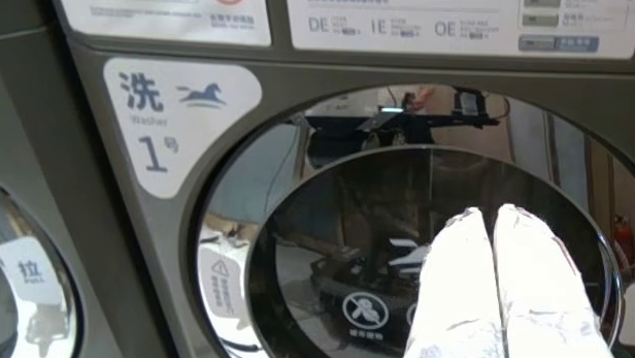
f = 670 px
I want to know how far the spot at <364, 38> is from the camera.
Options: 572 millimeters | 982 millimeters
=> 572 millimeters
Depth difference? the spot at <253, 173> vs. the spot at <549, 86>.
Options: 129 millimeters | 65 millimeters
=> 129 millimeters
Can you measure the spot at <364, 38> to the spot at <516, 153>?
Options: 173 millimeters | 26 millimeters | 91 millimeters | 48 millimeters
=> 173 millimeters
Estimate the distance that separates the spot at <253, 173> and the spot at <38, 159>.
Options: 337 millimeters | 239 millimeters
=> 239 millimeters
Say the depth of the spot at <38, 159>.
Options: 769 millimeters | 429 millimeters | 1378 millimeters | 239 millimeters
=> 769 millimeters
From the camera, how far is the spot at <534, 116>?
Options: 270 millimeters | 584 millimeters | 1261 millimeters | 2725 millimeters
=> 584 millimeters
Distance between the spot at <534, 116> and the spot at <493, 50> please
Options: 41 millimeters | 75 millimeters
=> 75 millimeters
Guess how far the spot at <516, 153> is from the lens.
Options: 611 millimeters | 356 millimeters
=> 611 millimeters
